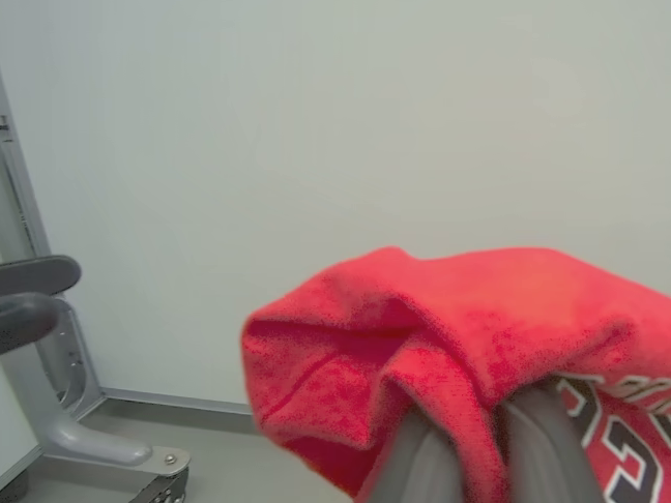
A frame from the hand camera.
Tell me how far into the scene the surface at x=295, y=47 sits, measured from the camera.
0.595 m
What's the extra depth of the surface at x=20, y=67 beyond the surface at x=655, y=179?
0.217 m
depth of the surface at x=323, y=216
0.665 m
I'd like the distance from the camera to the surface at x=117, y=322.
0.842 m
depth check: the surface at x=418, y=335 vs the surface at x=52, y=36, which is farther
the surface at x=52, y=36
Determine the distance from the surface at x=655, y=179 to the surface at x=418, y=335.
0.554 m
